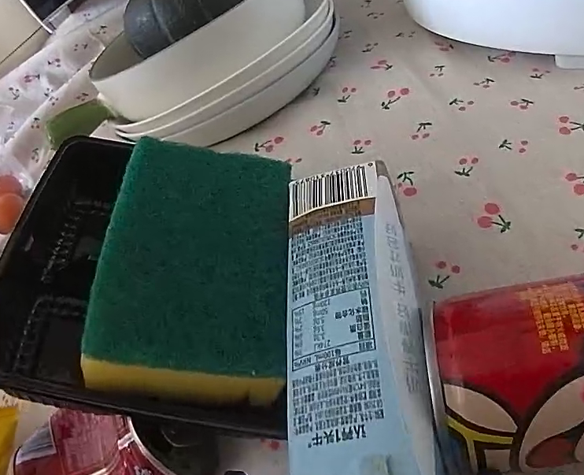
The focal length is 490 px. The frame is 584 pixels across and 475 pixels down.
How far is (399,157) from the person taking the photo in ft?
0.76

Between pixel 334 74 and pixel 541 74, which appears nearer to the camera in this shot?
pixel 541 74

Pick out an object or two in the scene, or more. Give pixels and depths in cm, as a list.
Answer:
- black tray (46, 277): 15.4 cm

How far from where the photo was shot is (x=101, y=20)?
16.60 inches

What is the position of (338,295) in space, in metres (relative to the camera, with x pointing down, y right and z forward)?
(0.016, 0.013, 0.130)

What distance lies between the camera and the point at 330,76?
311 mm

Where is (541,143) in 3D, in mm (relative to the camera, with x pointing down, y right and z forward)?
(-50, 114, 205)

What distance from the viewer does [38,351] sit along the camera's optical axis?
13.5 centimetres

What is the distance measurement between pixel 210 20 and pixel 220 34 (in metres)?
0.04

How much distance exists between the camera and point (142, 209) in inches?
5.91

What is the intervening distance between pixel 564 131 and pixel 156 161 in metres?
0.18

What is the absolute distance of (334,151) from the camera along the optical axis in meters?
0.26

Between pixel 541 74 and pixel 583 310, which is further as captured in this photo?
pixel 541 74

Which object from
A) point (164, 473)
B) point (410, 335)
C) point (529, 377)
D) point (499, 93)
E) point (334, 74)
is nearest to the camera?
point (529, 377)

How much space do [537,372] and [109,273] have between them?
0.12 metres

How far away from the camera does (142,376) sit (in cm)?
12.5

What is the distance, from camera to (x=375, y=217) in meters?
0.14
